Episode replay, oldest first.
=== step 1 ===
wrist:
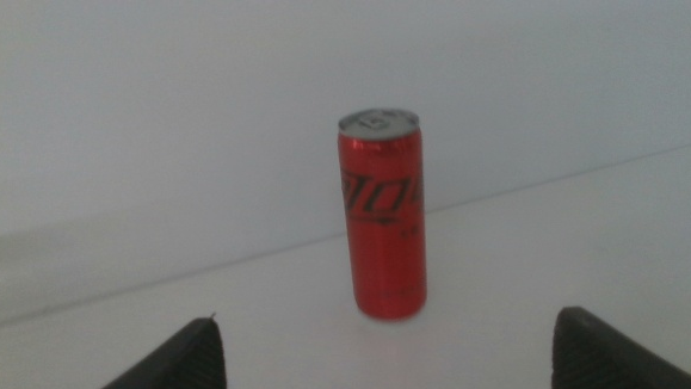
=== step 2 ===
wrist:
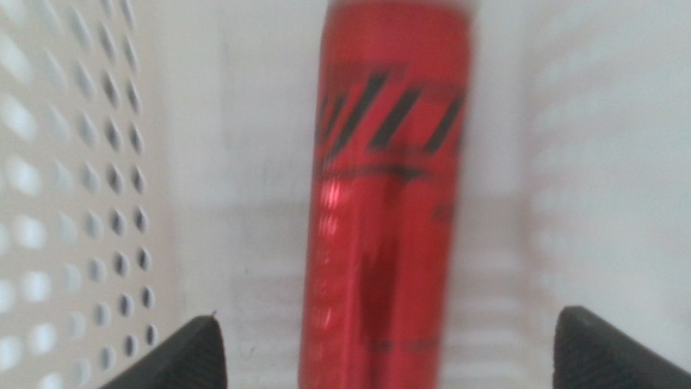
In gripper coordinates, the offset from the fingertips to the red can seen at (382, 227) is 0 inches to the left, 0 inches up and 3 inches forward.
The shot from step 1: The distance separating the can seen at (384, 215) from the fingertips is 9 inches.
